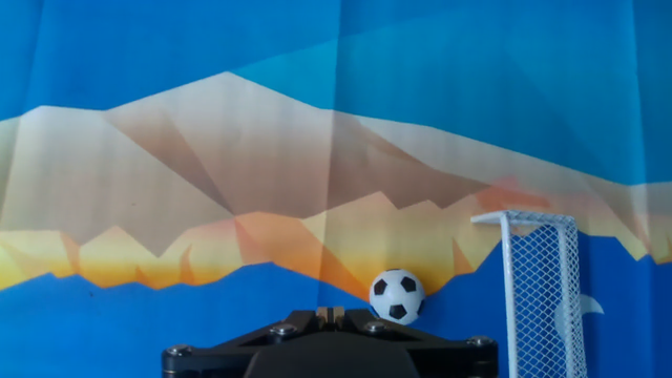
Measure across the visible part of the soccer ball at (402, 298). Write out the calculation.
Real size ≈ 3.2 cm
Endpoints: (372, 283), (420, 307)
Size in the image = √((420 − 372)² + (307 − 283)²) = 54 px
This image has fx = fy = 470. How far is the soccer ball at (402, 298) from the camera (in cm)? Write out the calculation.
Distance = focal length × real size ÷ size in the image = 470 × 3.2 ÷ 54 = 27.9 cm
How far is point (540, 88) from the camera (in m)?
0.33
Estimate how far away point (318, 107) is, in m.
0.32
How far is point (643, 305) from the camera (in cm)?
31.4
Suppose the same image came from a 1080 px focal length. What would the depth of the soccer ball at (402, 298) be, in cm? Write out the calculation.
Distance = focal length × real size ÷ size in the image = 1080 × 3.2 ÷ 54 = 64.0 cm
